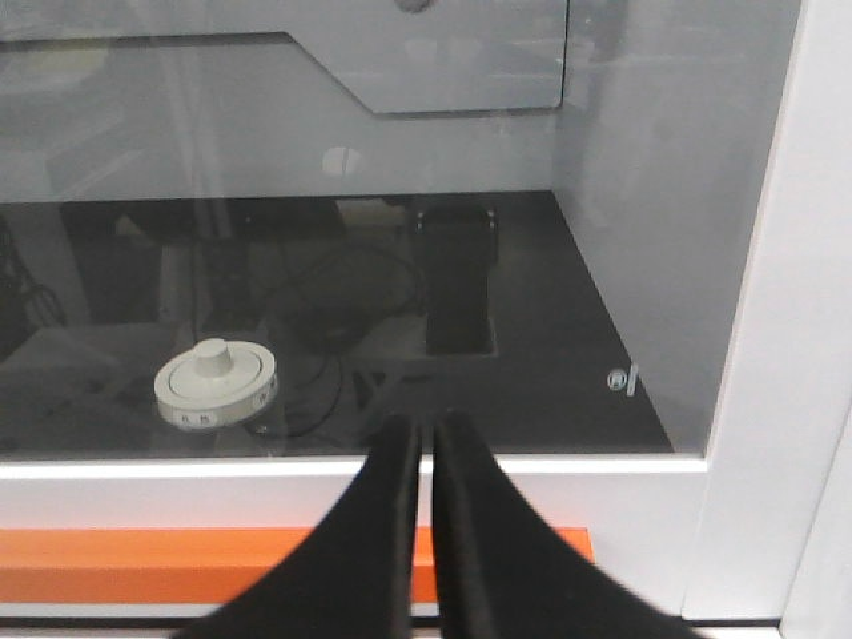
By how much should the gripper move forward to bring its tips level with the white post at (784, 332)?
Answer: 0.137 m forward.
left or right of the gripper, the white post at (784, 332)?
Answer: I'd say right.
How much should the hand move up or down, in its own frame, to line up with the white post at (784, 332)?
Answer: Shift 0.034 m down.
